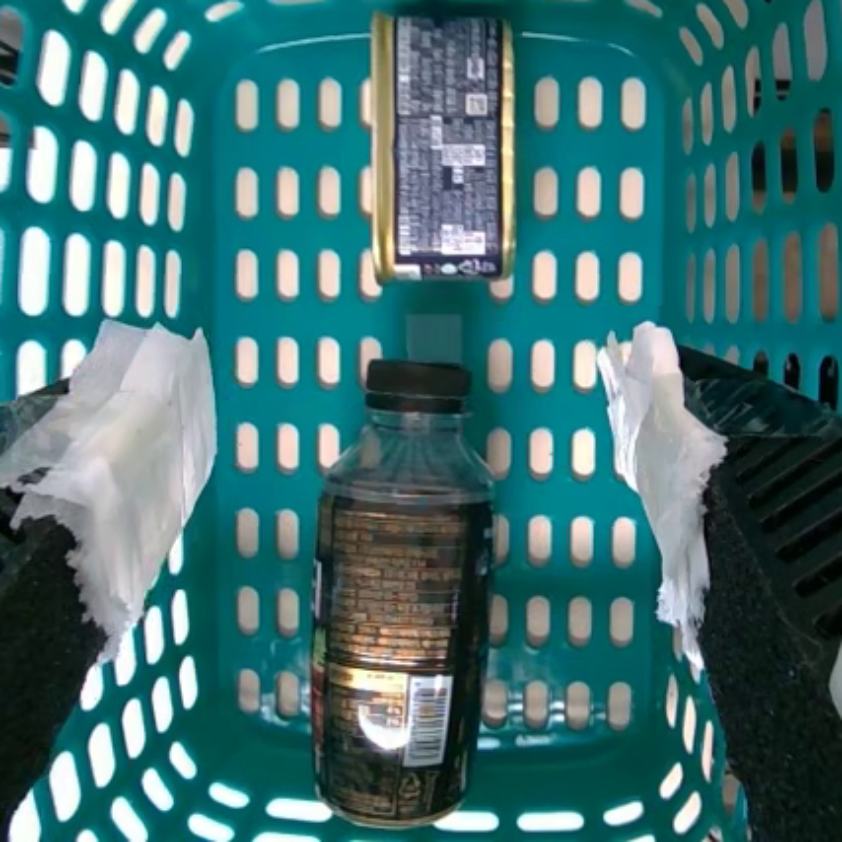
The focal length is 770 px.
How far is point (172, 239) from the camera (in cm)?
30.0
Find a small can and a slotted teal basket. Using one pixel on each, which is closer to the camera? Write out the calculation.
Small can: at (444, 186), depth ≈ 27.1 cm
Slotted teal basket: at (803, 142), depth ≈ 21.0 cm
Compare the depths: 21.0 < 27.1
Closer: slotted teal basket
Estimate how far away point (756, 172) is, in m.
0.24
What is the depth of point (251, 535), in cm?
33.9
